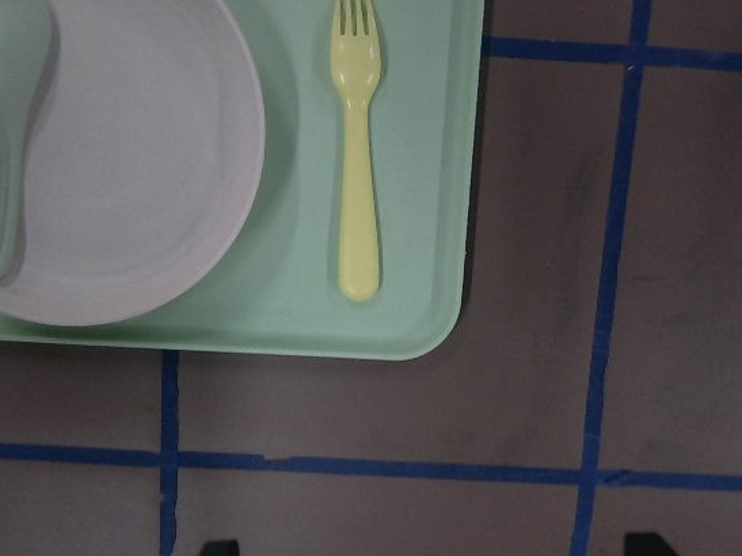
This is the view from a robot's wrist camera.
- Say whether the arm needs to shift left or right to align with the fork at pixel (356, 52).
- To grasp the fork at pixel (356, 52), the jaws have to slide left.
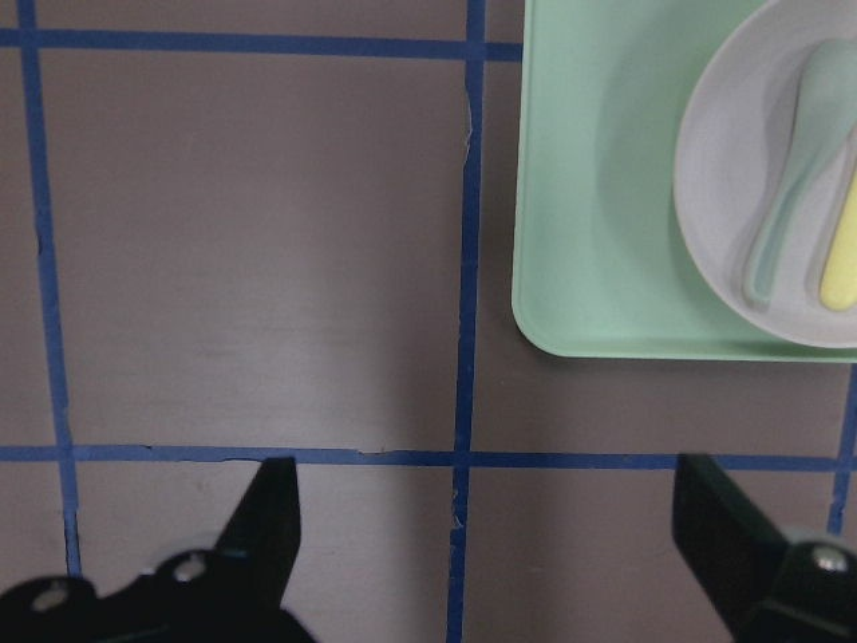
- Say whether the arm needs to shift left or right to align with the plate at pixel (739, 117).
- To grasp the plate at pixel (739, 117), the jaws have to slide right.
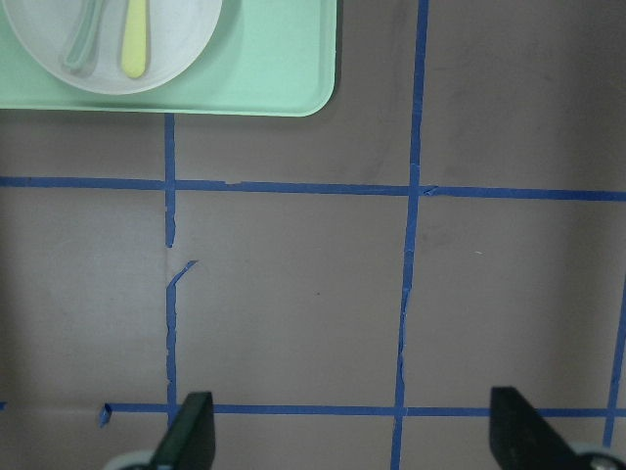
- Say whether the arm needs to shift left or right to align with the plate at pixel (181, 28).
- To grasp the plate at pixel (181, 28), the jaws have to slide left.
